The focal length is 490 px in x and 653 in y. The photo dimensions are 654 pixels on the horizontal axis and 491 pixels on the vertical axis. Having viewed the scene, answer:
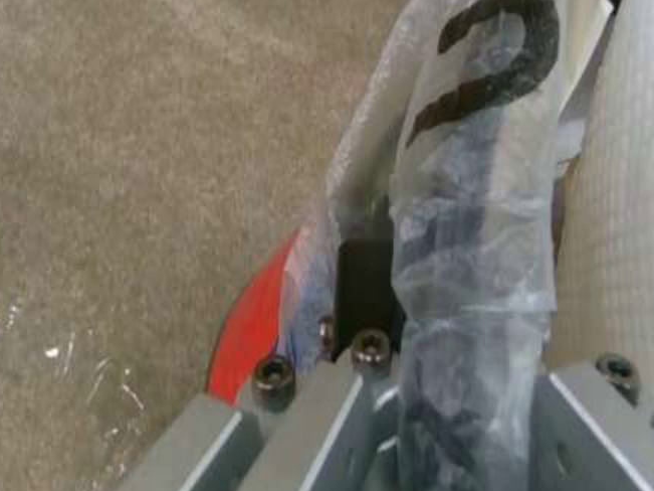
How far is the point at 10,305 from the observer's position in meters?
0.399

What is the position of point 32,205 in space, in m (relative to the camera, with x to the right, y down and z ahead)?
(-0.248, -0.026, 0.431)

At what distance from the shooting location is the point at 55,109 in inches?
18.43

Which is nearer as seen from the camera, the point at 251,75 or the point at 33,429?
the point at 33,429

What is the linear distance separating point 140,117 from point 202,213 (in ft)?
0.323

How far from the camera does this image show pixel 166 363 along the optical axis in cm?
41.1

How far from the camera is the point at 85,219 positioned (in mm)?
437

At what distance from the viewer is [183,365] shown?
1.354 feet

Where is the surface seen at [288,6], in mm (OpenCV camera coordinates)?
(-45, -217, 589)

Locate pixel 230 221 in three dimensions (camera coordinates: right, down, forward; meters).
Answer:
(-0.090, -0.017, 0.469)

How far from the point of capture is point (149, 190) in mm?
460

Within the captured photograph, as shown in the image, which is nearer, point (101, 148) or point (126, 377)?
point (126, 377)

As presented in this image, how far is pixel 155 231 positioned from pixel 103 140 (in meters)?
0.086

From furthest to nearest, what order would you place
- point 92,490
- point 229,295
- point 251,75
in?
point 251,75
point 229,295
point 92,490

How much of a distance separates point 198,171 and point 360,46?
238 millimetres

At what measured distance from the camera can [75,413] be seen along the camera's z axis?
0.383m

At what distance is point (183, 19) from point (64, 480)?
0.359 m

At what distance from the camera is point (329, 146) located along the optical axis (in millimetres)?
528

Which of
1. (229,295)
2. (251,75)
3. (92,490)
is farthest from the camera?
(251,75)

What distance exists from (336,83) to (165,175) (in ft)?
0.684

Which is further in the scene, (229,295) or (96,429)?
(229,295)

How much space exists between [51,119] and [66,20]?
0.094m

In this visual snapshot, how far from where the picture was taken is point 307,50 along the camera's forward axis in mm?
571
